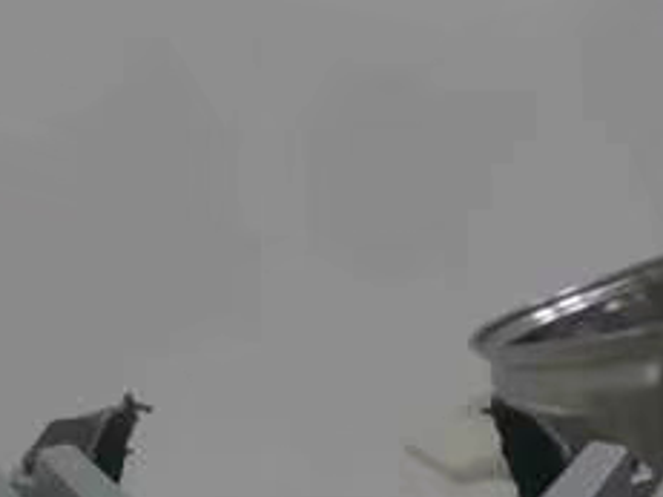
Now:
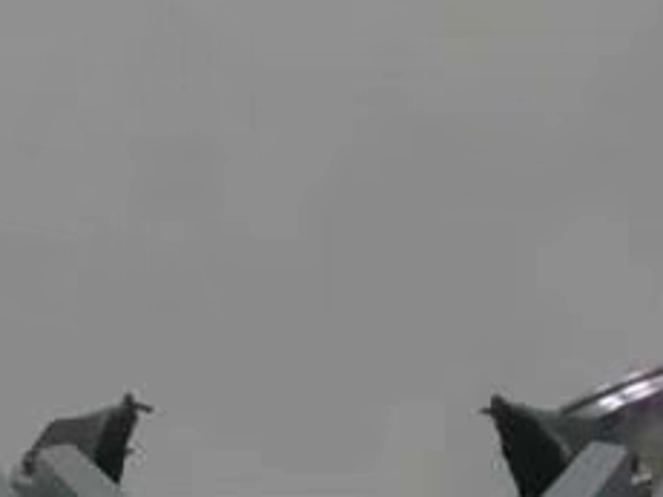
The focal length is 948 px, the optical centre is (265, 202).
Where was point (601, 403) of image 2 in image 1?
[535, 316]
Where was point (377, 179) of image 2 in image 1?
[321, 116]
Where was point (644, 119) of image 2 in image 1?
[583, 51]
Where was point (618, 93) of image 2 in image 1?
[557, 26]
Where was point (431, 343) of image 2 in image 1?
[378, 277]
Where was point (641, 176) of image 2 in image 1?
[581, 108]
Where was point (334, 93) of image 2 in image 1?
[276, 31]
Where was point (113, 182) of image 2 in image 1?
[56, 124]
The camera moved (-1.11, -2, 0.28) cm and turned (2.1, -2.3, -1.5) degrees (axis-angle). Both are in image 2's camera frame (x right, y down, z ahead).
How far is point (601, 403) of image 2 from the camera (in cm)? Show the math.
Same point in image 1: (535, 316)
Lens distortion: small
Corrected for the turn = (535, 316) rotated by (-2.1, 2.3, 1.5) degrees = (575, 361)
Shift in y = 361 − 403 = -42 px
Pixels from centre = 361 − 202 = 159 px
Depth = (focal length × move down − pixels from centre × move ahead) / shift = (948 × (-2) − 159 × 0.28) / (-42) = (-1896 − 44.52) / (-42) = -1940.52 / (-42) = 46.2 cm
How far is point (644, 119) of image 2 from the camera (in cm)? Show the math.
Same point in image 1: (583, 51)
Lens distortion: small
Corrected for the turn = (583, 51) rotated by (-2.1, 2.3, 1.5) degrees = (628, 93)
Shift in y = 93 − 119 = -26 px
Pixels from centre = 93 − 202 = -109 px
Depth = (focal length × move down − pixels from centre × move ahead) / shift = (948 × (-2) − (-109) × 0.28) / (-26) = (-1896 − (-30.52)) / (-26) = -1865.48 / (-26) = 71.7 cm
